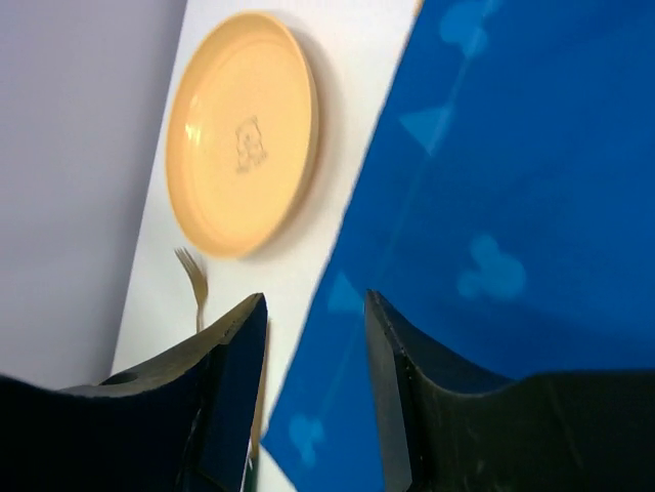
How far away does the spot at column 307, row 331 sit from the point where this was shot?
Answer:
It's roughly 293 mm from the lens.
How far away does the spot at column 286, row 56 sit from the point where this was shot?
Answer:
It's roughly 311 mm from the lens.
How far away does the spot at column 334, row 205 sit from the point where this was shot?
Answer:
It's roughly 282 mm from the lens.
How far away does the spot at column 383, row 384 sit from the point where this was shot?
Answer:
It's roughly 90 mm from the lens.
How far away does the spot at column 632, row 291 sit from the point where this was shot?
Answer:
It's roughly 168 mm from the lens.
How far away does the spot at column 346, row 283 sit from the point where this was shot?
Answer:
It's roughly 270 mm from the lens.
